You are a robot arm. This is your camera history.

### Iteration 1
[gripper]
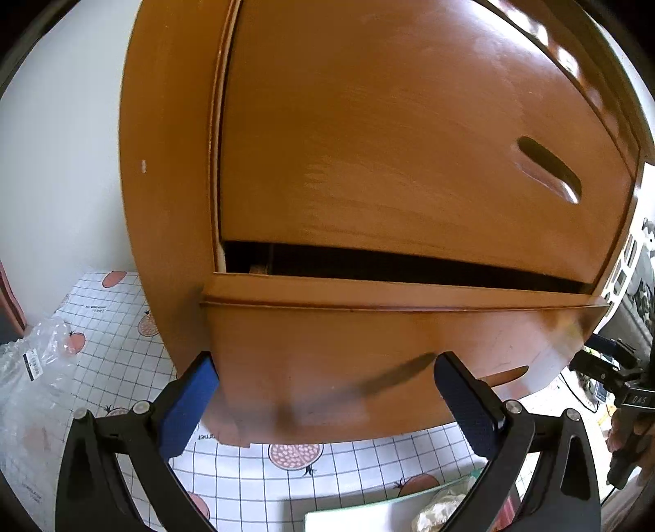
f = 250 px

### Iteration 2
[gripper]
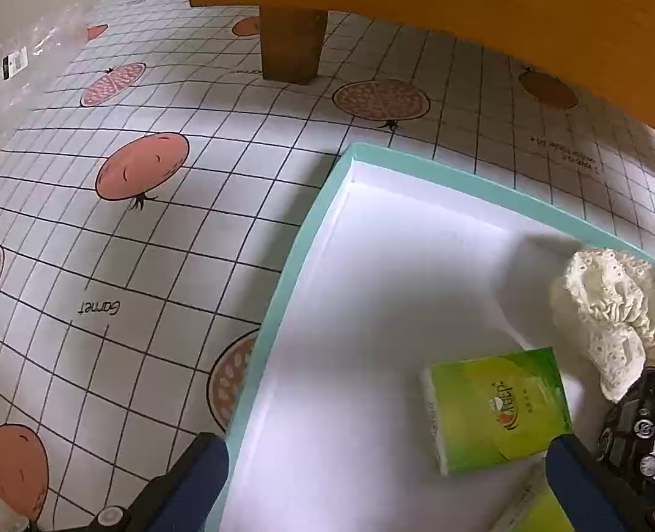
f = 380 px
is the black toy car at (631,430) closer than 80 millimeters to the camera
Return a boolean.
False
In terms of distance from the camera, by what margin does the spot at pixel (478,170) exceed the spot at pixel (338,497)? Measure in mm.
About 98 millimeters

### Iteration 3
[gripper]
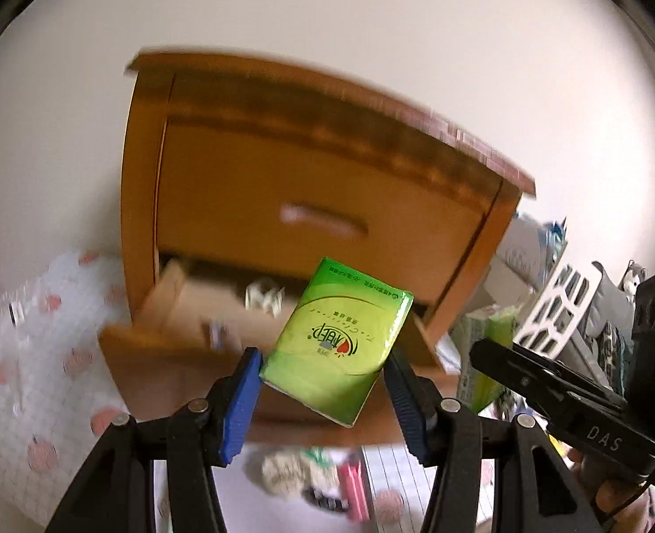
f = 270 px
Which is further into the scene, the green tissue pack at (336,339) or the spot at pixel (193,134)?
The spot at pixel (193,134)
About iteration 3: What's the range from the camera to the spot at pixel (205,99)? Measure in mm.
About 198 millimeters
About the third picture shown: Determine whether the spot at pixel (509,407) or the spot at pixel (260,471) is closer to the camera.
The spot at pixel (260,471)
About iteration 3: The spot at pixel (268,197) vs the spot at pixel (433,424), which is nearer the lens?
The spot at pixel (433,424)
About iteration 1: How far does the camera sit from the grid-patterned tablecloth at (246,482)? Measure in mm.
About 233 millimeters
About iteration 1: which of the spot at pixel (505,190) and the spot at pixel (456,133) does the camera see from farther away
The spot at pixel (505,190)
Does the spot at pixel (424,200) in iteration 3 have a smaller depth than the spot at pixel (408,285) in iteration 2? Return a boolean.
False
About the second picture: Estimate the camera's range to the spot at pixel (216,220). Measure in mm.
About 211 millimeters
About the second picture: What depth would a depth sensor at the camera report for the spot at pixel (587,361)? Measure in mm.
About 168 millimeters
